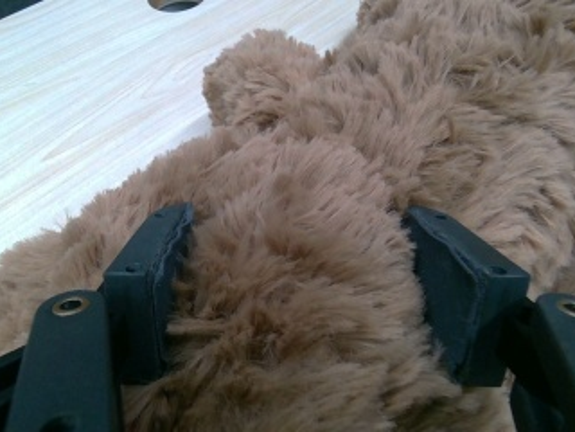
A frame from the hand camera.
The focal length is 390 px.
Could you tell me how far apart the spot at pixel column 40, row 326 and the spot at pixel column 162, row 123 really are?
A: 4.7 centimeters B: 7.6 centimeters C: 12.4 centimeters D: 20.0 centimeters
D: 20.0 centimeters
depth of the spot at pixel column 144, row 85
A: 7.5 centimeters B: 26.0 centimeters C: 17.2 centimeters D: 11.4 centimeters
B: 26.0 centimeters
Compute the depth of the spot at pixel column 45, row 332 in camera coordinates.
A: 5.8 centimeters B: 14.0 centimeters C: 9.0 centimeters
A: 5.8 centimeters
